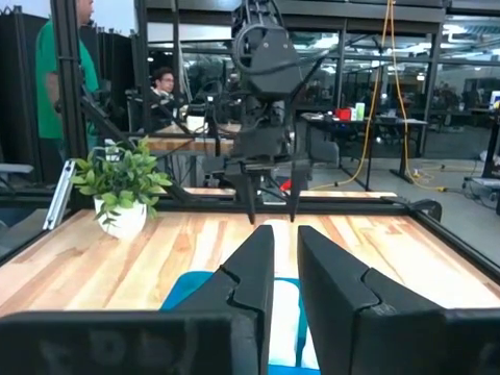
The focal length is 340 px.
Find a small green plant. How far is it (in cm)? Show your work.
Location: (118, 177)
Edge pixels: (79, 190), (167, 175)
Apparent size = √((167 - 79)² + (190 - 175)²) = 89 px
Real size ≈ 14.7 cm
Depth = focal length × real size / apparent size = 340 × 14.7 / 89 = 56.2 cm
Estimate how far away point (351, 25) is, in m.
4.085
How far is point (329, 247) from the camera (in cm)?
8.7
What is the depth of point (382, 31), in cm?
409.0
